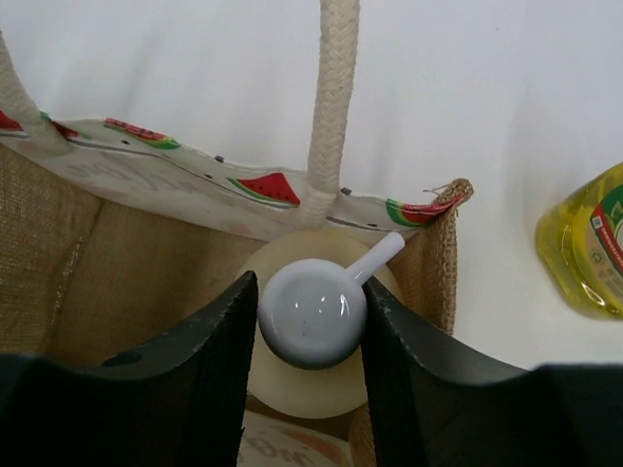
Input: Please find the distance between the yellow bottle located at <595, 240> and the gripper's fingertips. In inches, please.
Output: The yellow bottle located at <595, 240> is 7.2in away.
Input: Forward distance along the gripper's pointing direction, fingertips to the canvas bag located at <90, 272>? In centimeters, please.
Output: That'd be 7.3cm.
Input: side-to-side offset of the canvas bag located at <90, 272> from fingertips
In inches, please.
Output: About 5.9in left.
